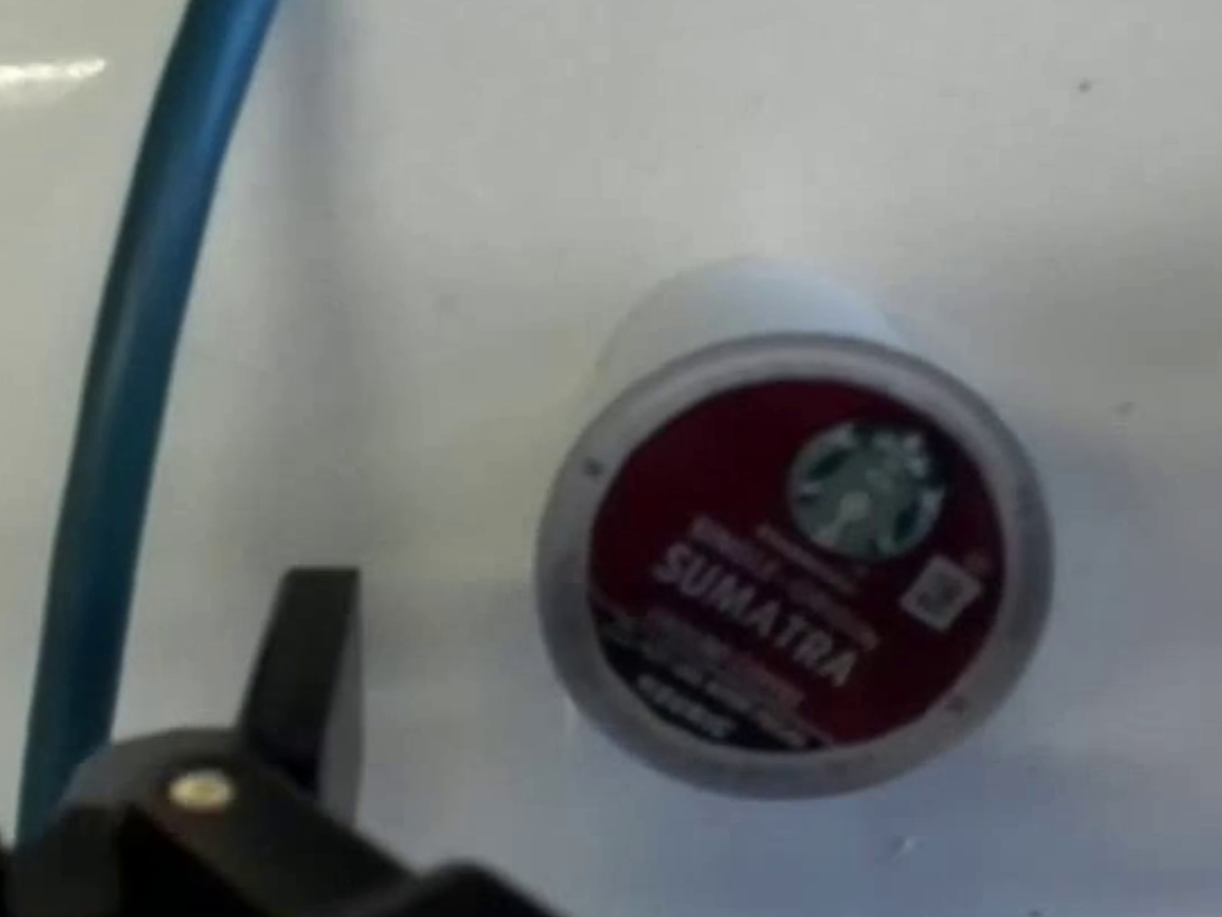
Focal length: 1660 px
Before I pick it up, is the dark red lid wider than 10 cm?
nope

